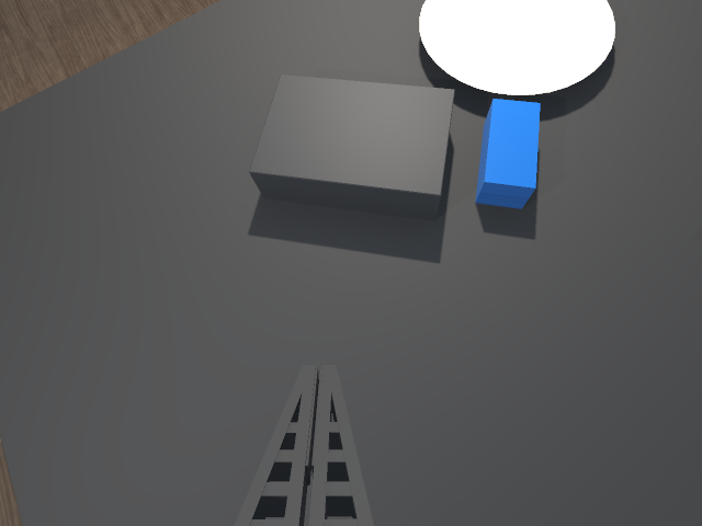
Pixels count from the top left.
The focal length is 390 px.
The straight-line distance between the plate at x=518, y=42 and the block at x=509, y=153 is 0.175 meters.
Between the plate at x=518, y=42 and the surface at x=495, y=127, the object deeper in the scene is the plate at x=518, y=42.
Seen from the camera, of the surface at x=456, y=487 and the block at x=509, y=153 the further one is the block at x=509, y=153.
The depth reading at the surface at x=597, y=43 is 0.399 meters.
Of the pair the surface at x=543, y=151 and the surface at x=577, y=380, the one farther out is the surface at x=543, y=151.
